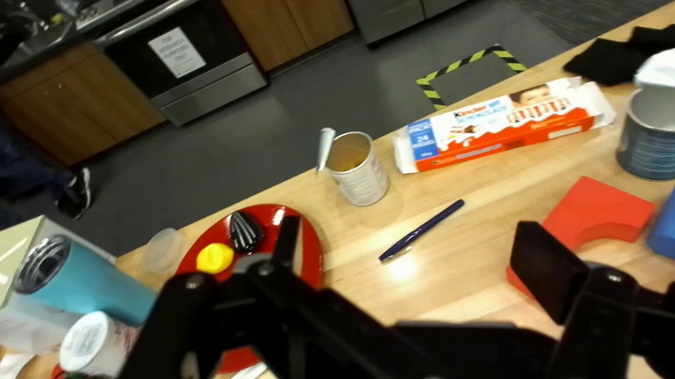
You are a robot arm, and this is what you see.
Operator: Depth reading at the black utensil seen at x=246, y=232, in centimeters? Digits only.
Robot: 62.0
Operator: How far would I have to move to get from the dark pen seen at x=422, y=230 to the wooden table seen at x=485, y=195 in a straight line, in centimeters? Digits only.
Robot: 10.3
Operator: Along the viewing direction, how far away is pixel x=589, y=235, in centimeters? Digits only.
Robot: 43.2
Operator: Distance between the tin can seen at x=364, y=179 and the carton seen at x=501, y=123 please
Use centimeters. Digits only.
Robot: 21.8
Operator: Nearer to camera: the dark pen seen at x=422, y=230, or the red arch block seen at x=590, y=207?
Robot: red arch block
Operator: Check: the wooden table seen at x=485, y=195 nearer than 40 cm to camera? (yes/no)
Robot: No
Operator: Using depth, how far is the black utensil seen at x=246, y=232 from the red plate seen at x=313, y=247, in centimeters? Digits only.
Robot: 11.7
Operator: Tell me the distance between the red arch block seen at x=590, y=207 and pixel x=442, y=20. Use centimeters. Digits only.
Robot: 257.9
